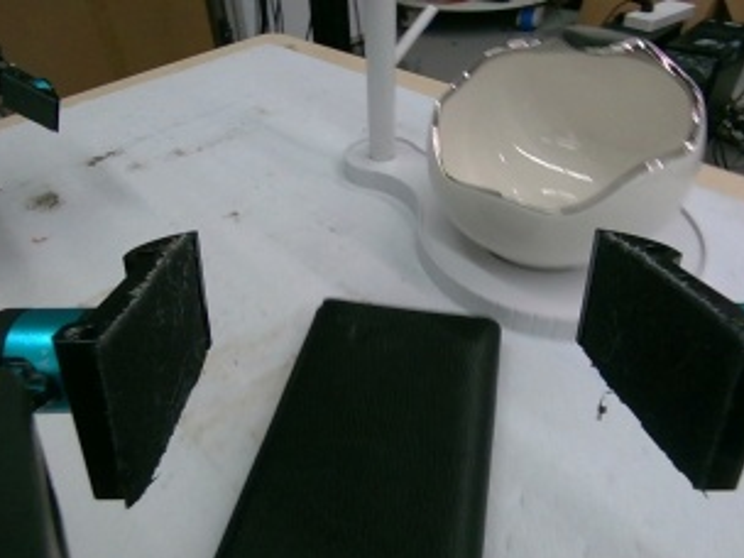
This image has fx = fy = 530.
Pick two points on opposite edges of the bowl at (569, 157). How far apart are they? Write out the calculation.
Real size ≈ 12.2 cm
Opposite edges: (431, 148), (703, 148)
Size in the image = 703 - 431 = 272 px
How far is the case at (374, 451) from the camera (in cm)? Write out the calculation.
Real size ≈ 8.9 cm
Opposite edges: (263, 442), (487, 462)
Size in the image = √((487 - 263)² + (462 - 442)²) = 225 px
Depth = focal length · real size / size in the image = 530 · 8.9 / 225 = 21.0 cm
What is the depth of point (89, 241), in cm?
36.2
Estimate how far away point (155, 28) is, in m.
1.762
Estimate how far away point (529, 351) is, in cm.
26.8
